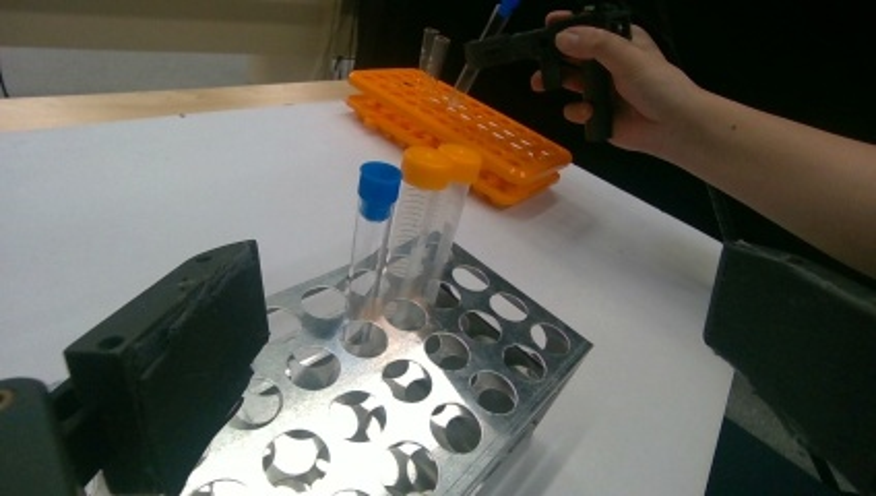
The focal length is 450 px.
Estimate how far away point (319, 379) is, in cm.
15.3
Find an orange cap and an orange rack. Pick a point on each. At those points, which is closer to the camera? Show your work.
Orange cap: pixel (426, 166), depth ≈ 17.9 cm
Orange rack: pixel (405, 106), depth ≈ 46.8 cm
Compare the depths: 17.9 < 46.8
Closer to the camera: orange cap
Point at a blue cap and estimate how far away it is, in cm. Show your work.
Location: (379, 172)
Edge pixels: (379, 162), (379, 220)
Apparent span = 220 − 162 = 58 px
Actual span ≈ 2.2 cm
Distance = focal length × actual span ÷ apparent span = 450 × 2.2 ÷ 58 = 17.1 cm
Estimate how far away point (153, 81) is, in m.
1.494
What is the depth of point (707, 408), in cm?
30.3
